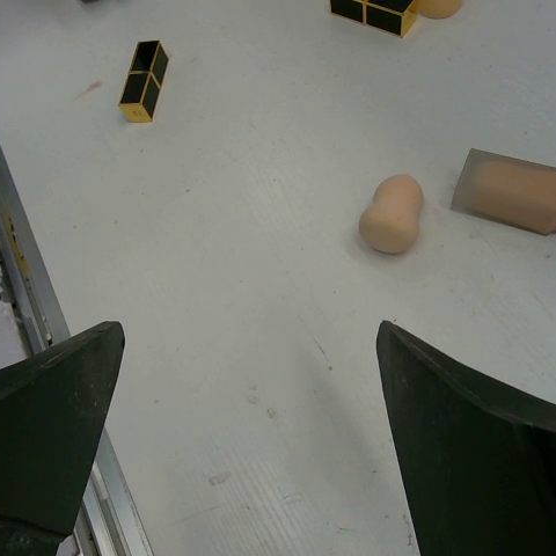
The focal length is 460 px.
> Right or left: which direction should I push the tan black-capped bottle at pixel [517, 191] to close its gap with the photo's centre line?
left
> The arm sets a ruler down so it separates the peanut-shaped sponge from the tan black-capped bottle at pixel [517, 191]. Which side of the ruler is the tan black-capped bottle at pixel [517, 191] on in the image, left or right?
right
